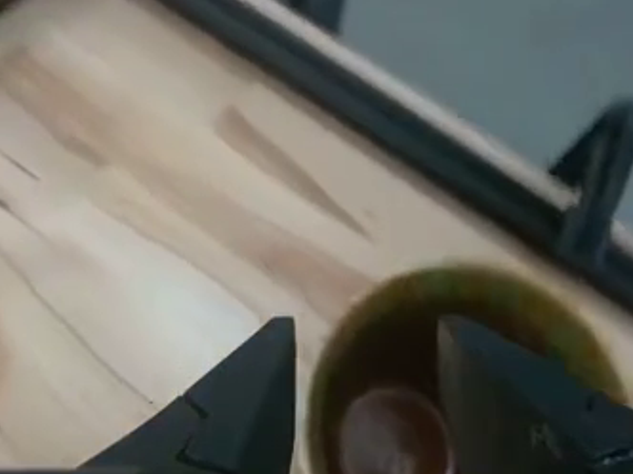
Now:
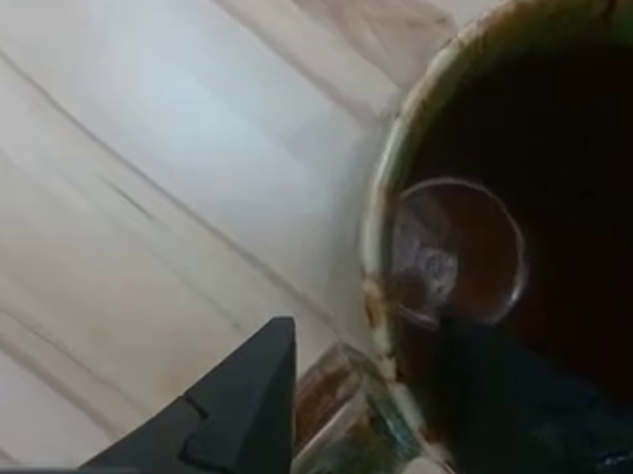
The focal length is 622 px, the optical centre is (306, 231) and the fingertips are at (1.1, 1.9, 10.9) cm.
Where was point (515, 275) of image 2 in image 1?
[447, 459]
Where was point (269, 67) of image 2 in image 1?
[247, 322]
